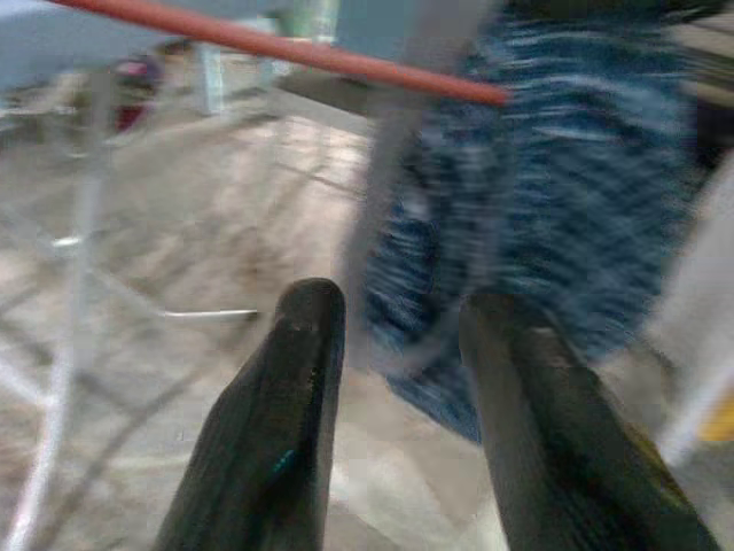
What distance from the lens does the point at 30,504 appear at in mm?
666

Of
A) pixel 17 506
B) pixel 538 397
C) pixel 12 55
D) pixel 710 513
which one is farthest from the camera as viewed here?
pixel 710 513

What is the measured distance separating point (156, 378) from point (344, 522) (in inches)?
17.52

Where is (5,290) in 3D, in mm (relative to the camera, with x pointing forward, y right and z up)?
(979, -780, -35)

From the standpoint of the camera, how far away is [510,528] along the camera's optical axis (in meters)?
0.069

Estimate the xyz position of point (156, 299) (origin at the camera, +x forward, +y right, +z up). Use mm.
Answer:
(1023, -479, -54)

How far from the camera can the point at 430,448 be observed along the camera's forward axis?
898 millimetres

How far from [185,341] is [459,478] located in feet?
1.994

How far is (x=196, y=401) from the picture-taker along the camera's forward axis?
88.0 cm

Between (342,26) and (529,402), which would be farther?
(342,26)

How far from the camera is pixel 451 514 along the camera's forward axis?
0.824 m

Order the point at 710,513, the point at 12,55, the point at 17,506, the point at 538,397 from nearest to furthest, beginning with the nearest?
the point at 538,397 → the point at 12,55 → the point at 17,506 → the point at 710,513

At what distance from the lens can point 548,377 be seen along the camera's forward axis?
0.216ft

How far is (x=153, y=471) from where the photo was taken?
0.789m

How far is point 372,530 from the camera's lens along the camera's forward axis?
2.580ft

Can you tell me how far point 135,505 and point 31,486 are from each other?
5.95 inches

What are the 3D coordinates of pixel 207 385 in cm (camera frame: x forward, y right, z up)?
(90.4, -32.4, -21.5)

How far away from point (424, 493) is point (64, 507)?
59.1 cm

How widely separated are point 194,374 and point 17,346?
1.126ft

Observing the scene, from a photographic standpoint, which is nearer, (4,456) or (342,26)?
(4,456)

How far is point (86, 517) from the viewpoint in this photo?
0.726 m

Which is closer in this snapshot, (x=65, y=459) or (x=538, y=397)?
(x=538, y=397)
